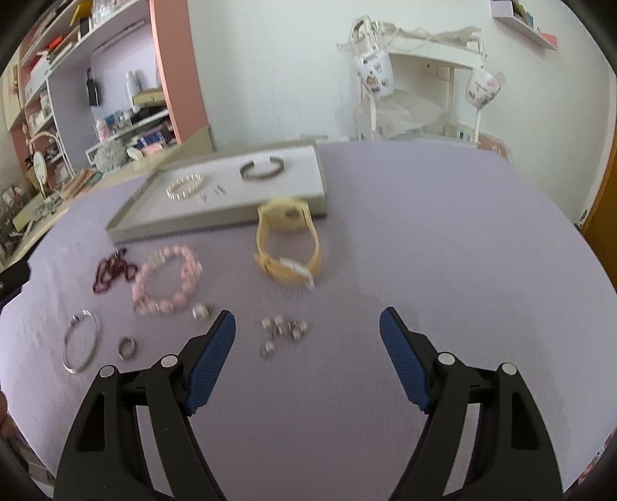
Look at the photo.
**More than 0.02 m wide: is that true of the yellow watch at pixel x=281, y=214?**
yes

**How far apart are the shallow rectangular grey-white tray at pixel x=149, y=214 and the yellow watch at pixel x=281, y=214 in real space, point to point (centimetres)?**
roughly 22.2 cm

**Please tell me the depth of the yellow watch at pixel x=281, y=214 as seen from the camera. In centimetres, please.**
roughly 20.8 cm

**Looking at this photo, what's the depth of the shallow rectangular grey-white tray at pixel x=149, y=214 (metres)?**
roughly 0.287 m

